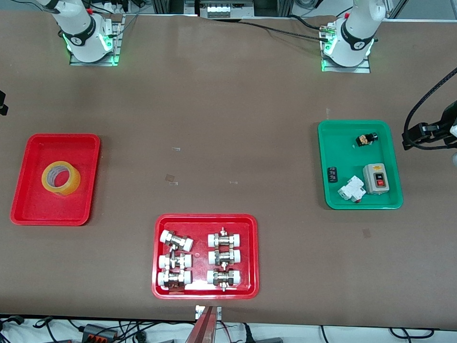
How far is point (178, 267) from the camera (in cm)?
98.1
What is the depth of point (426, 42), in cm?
130.1
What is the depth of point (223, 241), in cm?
99.9
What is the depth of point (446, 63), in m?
1.265
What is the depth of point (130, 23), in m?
1.332
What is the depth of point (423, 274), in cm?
100.5
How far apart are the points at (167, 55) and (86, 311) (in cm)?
98.3
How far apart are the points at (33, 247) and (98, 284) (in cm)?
25.8
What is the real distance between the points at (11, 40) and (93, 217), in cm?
86.8
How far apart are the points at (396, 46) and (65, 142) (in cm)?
137.6
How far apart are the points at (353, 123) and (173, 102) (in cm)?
68.8
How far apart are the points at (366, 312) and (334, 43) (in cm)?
97.0
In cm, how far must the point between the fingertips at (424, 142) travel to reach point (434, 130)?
10.0
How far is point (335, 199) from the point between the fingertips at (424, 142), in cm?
42.6
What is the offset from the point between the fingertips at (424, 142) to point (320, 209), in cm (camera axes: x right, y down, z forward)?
-10.2, 19.4, 38.3
